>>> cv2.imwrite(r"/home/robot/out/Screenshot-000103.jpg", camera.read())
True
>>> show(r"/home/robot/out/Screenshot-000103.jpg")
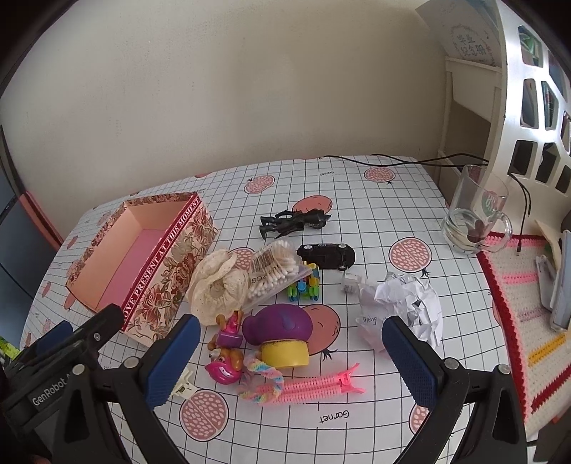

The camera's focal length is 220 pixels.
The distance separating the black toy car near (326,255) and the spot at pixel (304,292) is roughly 6.6 cm.
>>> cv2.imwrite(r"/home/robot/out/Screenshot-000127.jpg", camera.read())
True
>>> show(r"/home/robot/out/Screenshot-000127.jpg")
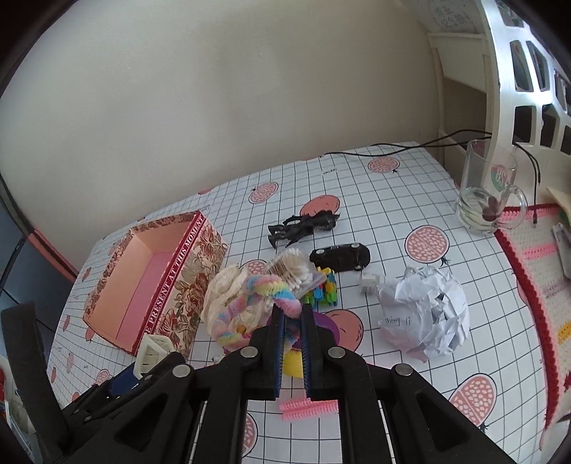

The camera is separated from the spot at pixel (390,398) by 5.5 cm.
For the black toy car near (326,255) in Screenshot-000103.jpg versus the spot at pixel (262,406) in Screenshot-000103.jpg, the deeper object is the black toy car near (326,255) in Screenshot-000103.jpg.
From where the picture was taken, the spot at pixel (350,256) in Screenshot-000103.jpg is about 31.4 cm away.
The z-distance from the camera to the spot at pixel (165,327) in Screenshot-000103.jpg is 25.6 cm.
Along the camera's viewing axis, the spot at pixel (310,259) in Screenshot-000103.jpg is 31.7 cm out.
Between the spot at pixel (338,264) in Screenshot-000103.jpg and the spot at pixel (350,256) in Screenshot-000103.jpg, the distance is 2.3 cm.
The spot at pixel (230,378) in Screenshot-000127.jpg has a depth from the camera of 6.0 cm.
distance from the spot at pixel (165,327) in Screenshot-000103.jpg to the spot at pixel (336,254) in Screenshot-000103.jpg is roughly 27.1 cm
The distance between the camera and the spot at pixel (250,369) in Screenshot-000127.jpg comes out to 6.9 cm.
